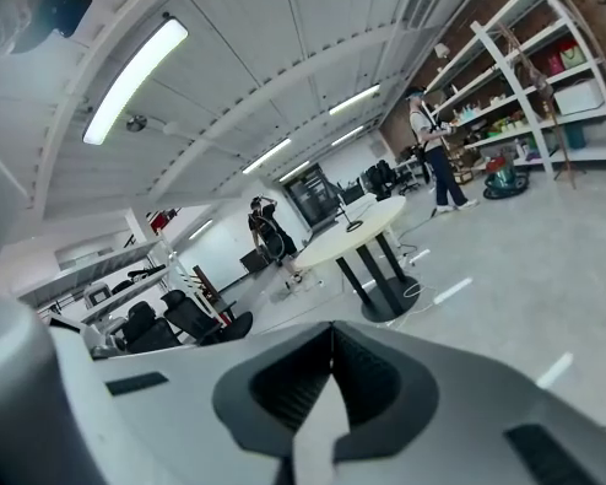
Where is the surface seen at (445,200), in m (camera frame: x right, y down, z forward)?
(1.972, -0.571, 2.071)

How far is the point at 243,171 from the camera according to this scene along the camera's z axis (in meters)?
3.689

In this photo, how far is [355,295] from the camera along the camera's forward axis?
74.46 inches

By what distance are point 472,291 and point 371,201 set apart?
1.463 metres

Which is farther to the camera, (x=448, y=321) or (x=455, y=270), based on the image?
(x=455, y=270)

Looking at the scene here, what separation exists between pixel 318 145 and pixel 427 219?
397.1 cm

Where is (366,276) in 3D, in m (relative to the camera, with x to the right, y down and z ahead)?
(0.732, 0.412, 2.073)

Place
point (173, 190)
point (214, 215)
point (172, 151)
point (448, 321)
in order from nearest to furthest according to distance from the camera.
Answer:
point (448, 321), point (172, 151), point (173, 190), point (214, 215)

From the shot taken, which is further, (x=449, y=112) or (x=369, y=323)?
(x=449, y=112)

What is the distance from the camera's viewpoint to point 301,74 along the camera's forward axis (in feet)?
6.510

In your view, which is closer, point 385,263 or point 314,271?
point 385,263

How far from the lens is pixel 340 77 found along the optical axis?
105.28 inches

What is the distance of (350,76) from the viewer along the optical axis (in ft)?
8.985

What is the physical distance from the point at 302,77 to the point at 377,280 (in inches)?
108.25

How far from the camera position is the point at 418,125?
64.58 inches

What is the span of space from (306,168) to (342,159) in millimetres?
1150

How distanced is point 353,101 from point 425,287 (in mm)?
3651

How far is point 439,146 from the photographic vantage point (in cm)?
170.6

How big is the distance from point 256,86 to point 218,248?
179.70 inches

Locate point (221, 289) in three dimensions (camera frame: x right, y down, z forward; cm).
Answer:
(-259.5, 147.3, 572.9)

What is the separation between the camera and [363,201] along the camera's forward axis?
7.330 feet

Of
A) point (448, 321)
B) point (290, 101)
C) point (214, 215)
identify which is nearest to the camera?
point (448, 321)

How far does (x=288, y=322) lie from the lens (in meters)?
2.299
